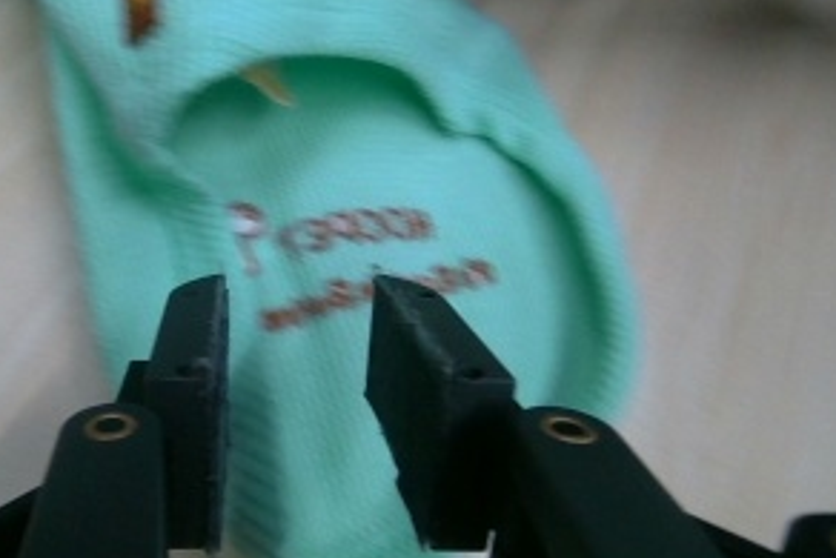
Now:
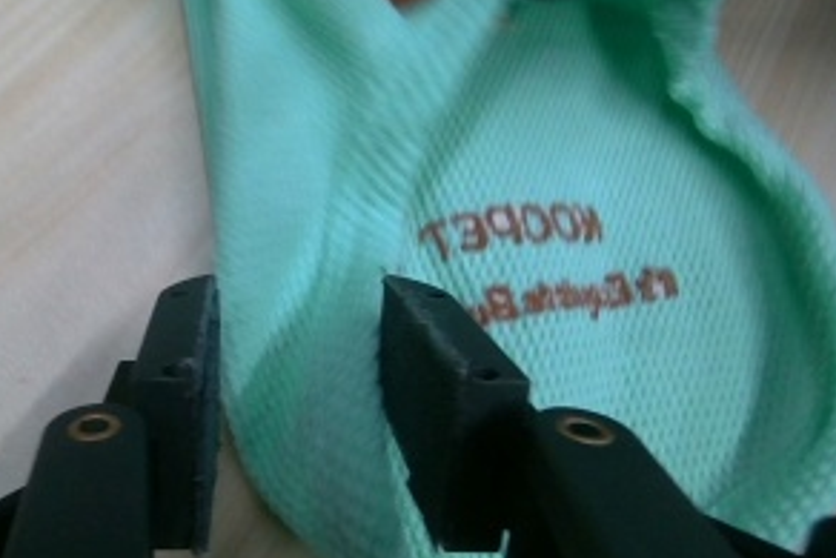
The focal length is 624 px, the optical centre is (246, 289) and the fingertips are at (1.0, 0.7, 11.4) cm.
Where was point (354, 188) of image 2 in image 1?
[198, 203]
